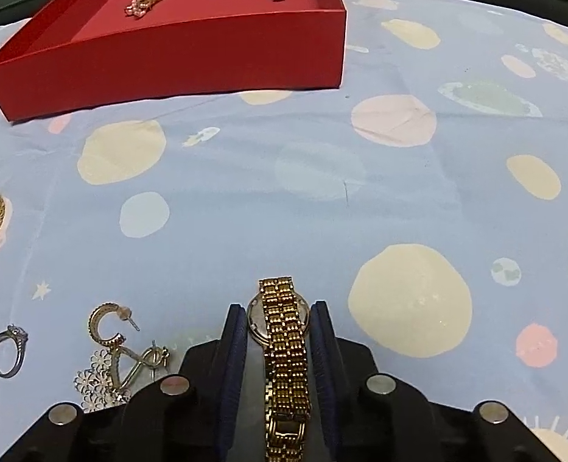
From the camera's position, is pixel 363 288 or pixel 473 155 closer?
pixel 363 288

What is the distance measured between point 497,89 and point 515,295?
15.1cm

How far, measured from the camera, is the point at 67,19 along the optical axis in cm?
26.8

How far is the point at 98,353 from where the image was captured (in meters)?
0.126

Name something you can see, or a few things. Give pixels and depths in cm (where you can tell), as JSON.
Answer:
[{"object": "silver ring", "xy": [8, 351]}, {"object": "red box", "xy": [179, 62], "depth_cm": 18.9}, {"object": "gold watch", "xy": [285, 370], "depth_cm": 11.1}]

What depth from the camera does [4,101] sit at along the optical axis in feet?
0.634

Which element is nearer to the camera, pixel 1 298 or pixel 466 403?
pixel 466 403

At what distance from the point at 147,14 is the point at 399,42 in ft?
0.764

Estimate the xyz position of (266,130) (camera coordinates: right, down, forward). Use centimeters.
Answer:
(-0.9, -5.2, 18.9)

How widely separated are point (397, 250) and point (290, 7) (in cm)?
24.7

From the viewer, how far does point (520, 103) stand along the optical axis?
201 millimetres

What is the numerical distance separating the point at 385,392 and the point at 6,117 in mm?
283

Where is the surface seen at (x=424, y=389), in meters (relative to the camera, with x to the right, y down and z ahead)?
(0.048, 0.055, 0.114)

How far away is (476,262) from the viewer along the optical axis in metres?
0.140

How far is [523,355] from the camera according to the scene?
0.381 feet

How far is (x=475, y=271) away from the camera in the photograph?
0.138 m

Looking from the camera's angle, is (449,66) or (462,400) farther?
(449,66)

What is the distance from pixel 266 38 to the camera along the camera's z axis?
0.179 meters
